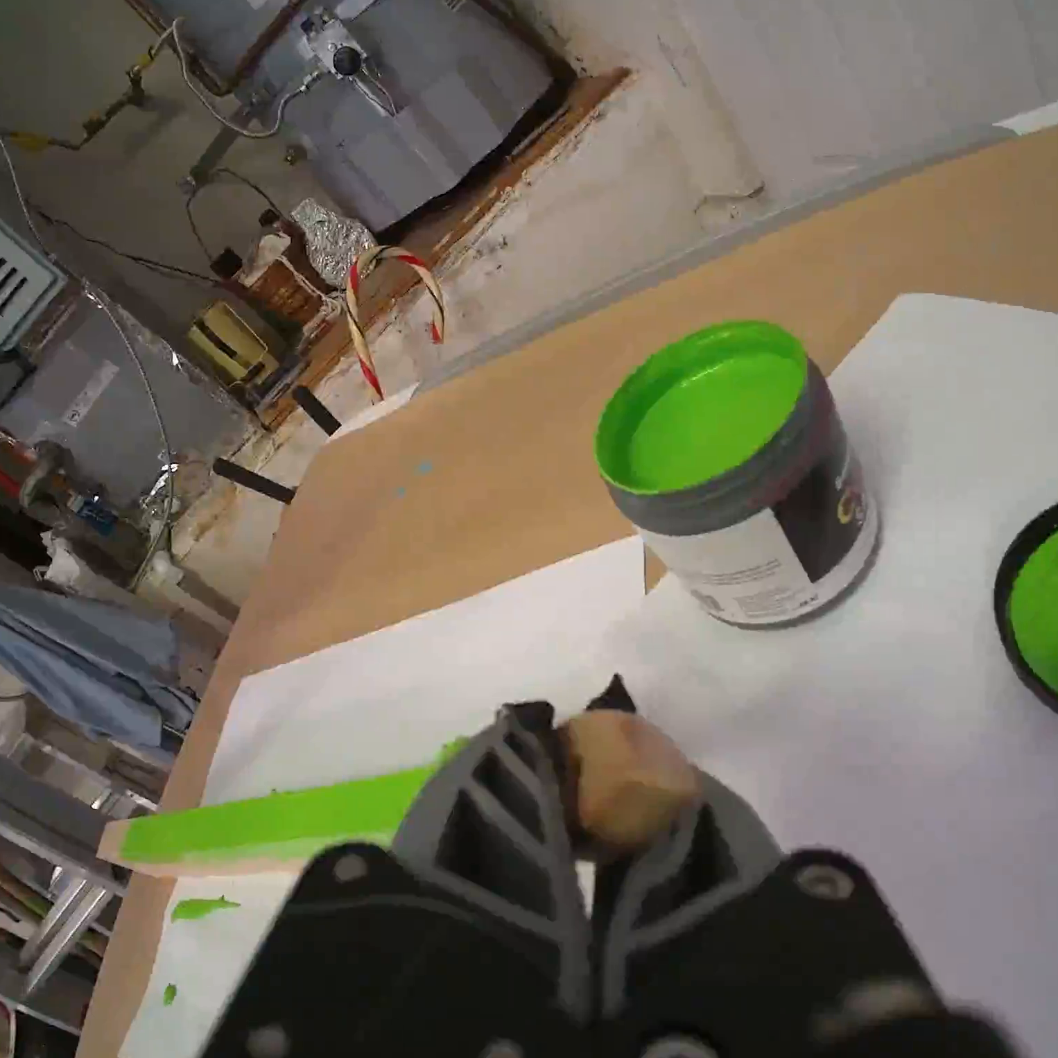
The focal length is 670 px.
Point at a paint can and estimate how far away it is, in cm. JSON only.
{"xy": [724, 447], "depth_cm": 18.6}
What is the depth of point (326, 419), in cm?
112.7
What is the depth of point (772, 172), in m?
1.48
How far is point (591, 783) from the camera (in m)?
0.10
